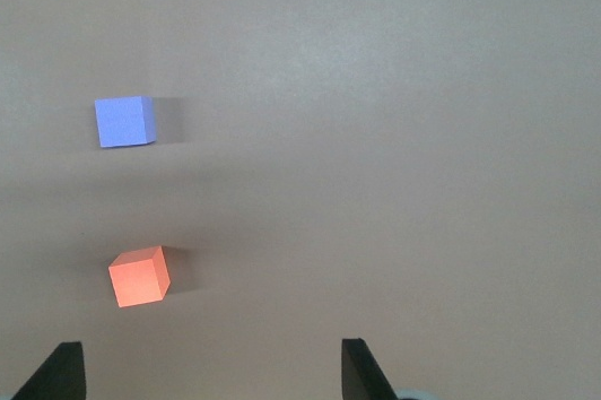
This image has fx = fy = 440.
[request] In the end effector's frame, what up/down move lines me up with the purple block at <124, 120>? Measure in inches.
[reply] up 3.9
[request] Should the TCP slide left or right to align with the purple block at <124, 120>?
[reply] left
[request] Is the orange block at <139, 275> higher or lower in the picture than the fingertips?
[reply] higher
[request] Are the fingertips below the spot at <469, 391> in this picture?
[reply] no
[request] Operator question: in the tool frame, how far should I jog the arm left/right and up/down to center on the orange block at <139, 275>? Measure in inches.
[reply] left 4.8, down 4.1
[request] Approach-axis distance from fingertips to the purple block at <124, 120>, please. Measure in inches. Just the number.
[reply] 15.5
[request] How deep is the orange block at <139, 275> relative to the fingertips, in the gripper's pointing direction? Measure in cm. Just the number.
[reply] 41.3
